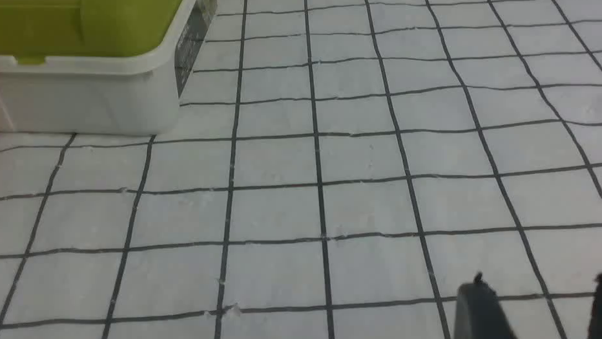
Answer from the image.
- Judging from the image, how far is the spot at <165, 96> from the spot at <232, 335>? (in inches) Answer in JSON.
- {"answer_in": 7.1}
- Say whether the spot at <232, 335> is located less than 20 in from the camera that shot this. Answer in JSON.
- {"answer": true}
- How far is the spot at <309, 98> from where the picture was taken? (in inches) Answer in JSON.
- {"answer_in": 17.4}
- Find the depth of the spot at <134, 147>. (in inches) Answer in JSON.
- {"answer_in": 16.1}
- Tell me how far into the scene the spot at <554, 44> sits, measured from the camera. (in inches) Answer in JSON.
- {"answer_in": 18.8}
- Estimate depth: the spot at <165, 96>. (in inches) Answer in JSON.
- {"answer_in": 15.6}
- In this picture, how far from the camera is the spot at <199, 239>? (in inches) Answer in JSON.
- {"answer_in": 13.3}
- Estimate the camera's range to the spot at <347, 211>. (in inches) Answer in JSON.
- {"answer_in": 13.7}
